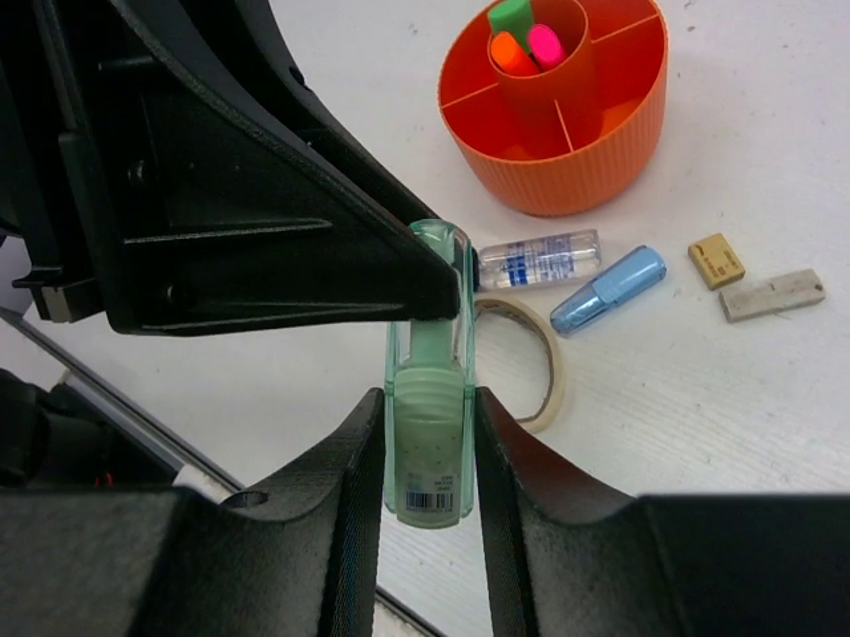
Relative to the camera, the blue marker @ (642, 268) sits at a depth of 35 centimeters.
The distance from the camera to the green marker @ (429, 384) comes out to 13 centimeters.
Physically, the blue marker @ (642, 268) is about 9 centimeters in length.
